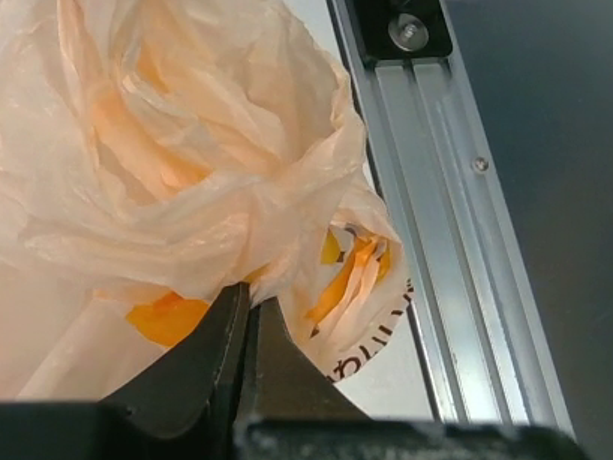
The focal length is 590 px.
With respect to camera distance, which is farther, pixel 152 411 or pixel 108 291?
pixel 108 291

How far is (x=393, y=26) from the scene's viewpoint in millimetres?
414

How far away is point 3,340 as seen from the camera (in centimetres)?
28.0

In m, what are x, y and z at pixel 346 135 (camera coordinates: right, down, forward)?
(0.009, -0.022, 0.141)

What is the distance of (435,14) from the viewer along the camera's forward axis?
0.428 meters

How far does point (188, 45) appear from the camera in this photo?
127 mm

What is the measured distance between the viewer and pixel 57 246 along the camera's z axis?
0.391 feet

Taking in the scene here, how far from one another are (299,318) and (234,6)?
7.9cm

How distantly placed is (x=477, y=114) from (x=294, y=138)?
318 millimetres

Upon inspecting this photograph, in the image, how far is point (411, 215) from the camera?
39.0 centimetres

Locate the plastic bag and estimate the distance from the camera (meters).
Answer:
(153, 138), 0.121 meters

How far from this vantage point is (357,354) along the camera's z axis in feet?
0.618

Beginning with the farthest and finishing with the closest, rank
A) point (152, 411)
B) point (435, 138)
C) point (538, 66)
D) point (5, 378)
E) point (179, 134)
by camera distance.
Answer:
point (538, 66) → point (435, 138) → point (5, 378) → point (179, 134) → point (152, 411)

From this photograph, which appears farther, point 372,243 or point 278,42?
point 372,243

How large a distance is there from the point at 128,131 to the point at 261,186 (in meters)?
0.030

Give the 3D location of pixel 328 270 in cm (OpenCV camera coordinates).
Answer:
(0.6, 1.1, 16.6)

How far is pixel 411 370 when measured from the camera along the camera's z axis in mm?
360

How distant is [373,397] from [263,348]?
264 millimetres
